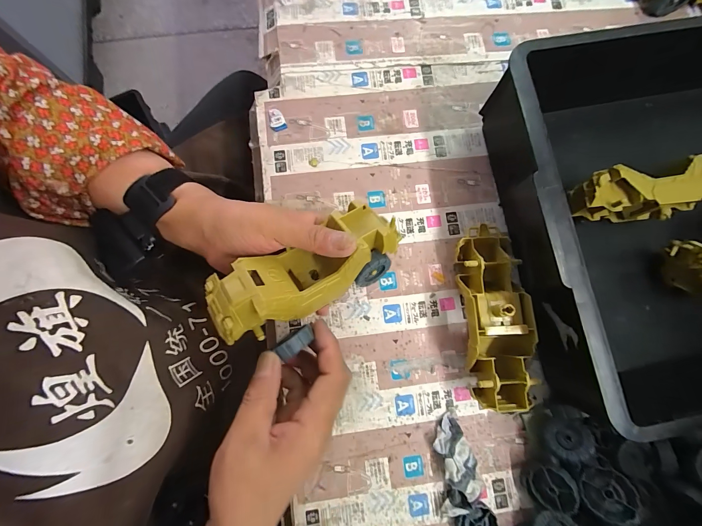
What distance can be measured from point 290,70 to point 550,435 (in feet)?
1.608

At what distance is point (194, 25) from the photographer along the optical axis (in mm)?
1258

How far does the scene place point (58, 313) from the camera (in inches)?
7.44

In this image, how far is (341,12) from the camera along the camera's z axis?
1.315 feet

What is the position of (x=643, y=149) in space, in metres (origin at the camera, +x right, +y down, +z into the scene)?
(0.381, -0.148, 0.402)

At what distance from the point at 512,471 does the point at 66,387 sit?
1.283 feet

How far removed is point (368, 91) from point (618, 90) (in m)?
0.298

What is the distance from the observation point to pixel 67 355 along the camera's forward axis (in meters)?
0.191

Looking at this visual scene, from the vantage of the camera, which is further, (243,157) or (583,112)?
(243,157)

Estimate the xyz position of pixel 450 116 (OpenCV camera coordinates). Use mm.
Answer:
(122, -180, 381)

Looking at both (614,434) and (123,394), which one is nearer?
(123,394)

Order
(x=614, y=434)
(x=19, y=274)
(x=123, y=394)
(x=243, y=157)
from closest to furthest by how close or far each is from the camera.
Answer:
(x=19, y=274) → (x=123, y=394) → (x=614, y=434) → (x=243, y=157)

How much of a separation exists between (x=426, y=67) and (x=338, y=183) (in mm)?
189

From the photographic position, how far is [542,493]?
0.969 feet

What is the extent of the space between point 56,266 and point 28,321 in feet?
0.120

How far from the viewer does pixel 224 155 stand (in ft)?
1.552

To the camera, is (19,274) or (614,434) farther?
(614,434)

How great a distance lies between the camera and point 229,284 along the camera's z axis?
9.06 inches

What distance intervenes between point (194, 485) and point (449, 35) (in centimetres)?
55.4

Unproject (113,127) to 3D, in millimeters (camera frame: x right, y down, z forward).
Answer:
(-195, -112, 254)

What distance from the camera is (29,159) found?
0.751ft

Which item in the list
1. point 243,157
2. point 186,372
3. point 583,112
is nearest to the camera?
point 186,372

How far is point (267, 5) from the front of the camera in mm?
408
